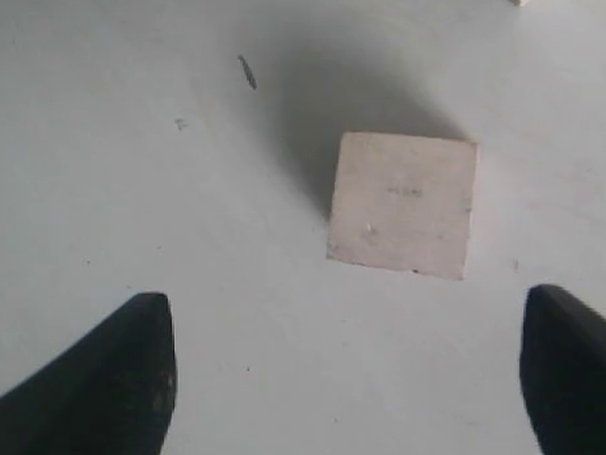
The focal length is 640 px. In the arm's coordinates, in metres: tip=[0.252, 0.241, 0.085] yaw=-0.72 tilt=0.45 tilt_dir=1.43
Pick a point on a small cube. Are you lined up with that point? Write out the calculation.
Small cube: at (402, 209)
Where the gripper would land: (397, 282)
Gap right in the image ≈ 0.001 m
Gap up in the image ≈ 0.021 m
Image right, in the arm's axes = (cos(yaw), sin(yaw)) = (cos(-0.72), sin(-0.72)) = (0.752, -0.659)
Image up, in the arm's axes = (-sin(yaw), cos(yaw)) = (0.659, 0.752)
Move = gap right * image right + gap up * image up = 0.001 * (0.752, -0.659) + 0.021 * (0.659, 0.752) = (0.015, 0.015) m
New position = tip + move = (0.252, 0.241) + (0.015, 0.015) = (0.267, 0.256) m
Length of the move = sqrt(0.015^2 + 0.015^2) = 0.021 m
Lined up (within 0.02 m)? 0.021 >= 0.02, so no
